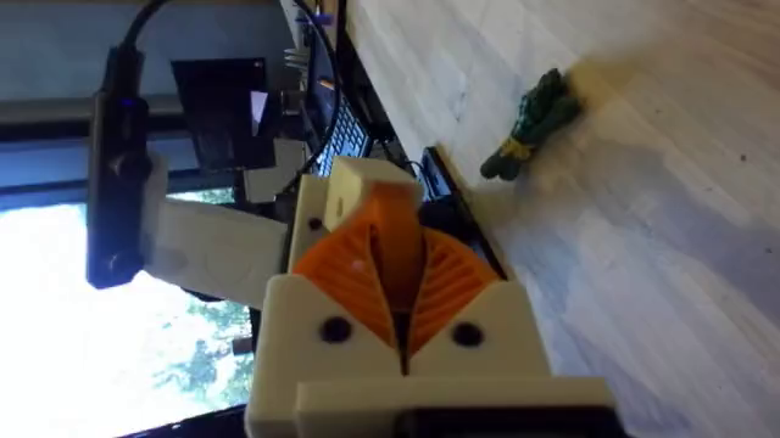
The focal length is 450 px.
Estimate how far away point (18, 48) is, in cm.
244.6
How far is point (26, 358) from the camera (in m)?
2.326
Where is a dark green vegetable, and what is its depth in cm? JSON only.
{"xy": [529, 122], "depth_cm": 30.5}
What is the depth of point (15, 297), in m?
2.416
